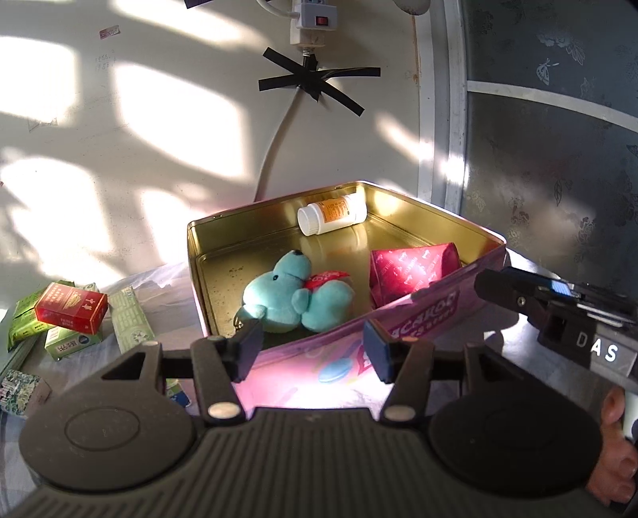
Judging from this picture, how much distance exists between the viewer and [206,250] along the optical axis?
44.7 cm

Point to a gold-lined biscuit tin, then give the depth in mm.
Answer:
(419, 315), 227 mm

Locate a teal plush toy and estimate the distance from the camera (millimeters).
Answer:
(291, 294), 257 millimeters

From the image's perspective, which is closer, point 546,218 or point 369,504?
point 369,504

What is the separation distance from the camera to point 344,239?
466 mm

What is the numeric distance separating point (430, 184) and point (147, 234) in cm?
56.7

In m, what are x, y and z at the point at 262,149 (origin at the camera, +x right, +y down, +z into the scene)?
(-0.079, -0.173, 0.455)

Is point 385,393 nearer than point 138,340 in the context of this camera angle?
Yes

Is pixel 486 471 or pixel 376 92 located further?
pixel 376 92

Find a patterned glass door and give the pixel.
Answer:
(558, 159)

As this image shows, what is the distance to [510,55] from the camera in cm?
34.8

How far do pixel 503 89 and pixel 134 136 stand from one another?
62.9 centimetres

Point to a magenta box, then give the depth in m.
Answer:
(407, 274), 0.290 m

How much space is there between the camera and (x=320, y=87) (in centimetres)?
44.2

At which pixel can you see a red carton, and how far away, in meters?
(72, 309), 0.256 meters

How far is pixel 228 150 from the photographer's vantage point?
43.2 cm

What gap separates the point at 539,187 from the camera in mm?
408

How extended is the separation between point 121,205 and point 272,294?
311 millimetres

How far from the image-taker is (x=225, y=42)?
0.348 m

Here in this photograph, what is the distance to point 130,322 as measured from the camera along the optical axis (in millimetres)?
272

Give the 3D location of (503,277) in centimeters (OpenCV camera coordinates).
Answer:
(10.6, 1.2, 13.9)

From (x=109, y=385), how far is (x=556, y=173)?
0.592 metres

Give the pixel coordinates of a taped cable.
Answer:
(273, 144)
